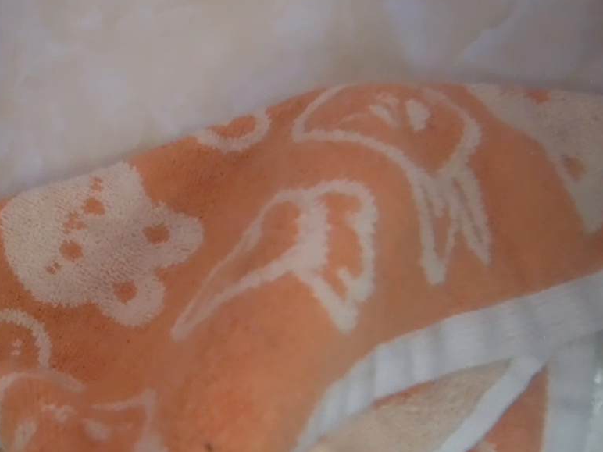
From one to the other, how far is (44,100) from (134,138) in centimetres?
3.6

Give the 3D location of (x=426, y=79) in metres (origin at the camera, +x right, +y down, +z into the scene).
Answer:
(0.033, -0.039, 0.184)

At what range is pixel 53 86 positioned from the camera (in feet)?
0.58

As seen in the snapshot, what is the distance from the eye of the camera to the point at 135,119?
0.586 ft

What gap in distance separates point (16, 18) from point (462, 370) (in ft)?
0.58

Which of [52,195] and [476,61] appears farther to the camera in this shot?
[476,61]

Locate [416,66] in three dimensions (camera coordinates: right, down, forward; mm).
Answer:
(30, -43, 184)

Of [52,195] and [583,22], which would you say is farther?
[583,22]

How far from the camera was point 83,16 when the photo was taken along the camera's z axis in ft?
0.59

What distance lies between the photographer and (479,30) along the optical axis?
185mm

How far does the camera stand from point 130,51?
17.9cm

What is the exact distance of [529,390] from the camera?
157 millimetres

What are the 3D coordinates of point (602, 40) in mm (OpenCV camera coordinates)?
(77, -45, 186)

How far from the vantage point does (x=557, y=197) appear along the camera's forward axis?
0.16 meters

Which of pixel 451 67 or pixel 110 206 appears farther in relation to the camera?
pixel 451 67

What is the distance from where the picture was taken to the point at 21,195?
15.9 cm

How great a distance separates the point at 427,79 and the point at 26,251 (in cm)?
13.3

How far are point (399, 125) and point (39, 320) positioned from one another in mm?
116

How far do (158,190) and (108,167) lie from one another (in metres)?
0.02

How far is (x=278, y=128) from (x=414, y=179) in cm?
4.1

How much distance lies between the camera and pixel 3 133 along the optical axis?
17.6 centimetres
